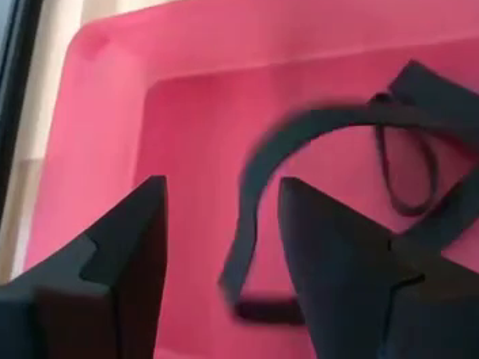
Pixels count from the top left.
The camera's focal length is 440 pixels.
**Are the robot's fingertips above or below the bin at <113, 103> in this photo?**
below

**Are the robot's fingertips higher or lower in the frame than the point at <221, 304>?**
higher

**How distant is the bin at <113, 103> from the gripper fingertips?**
0.188 m

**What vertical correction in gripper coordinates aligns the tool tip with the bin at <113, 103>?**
down: 0.033 m

